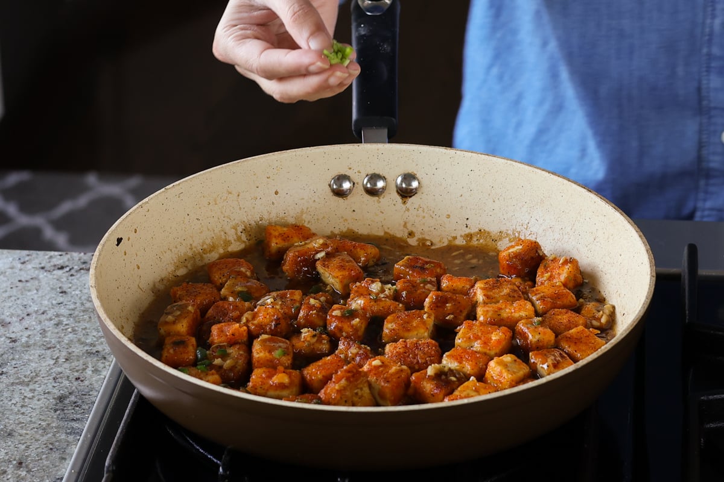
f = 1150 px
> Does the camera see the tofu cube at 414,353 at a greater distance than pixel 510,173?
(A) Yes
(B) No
(B)
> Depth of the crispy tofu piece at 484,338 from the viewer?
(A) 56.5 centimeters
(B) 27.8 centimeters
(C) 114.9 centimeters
(A)
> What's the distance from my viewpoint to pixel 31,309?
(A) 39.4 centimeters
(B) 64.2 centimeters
(B)
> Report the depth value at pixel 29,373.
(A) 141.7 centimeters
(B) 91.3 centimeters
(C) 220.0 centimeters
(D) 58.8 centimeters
(D)
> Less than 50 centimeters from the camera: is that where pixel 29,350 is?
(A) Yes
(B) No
(B)
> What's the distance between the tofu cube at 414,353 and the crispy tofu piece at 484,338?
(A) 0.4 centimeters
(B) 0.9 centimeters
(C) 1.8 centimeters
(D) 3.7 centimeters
(D)
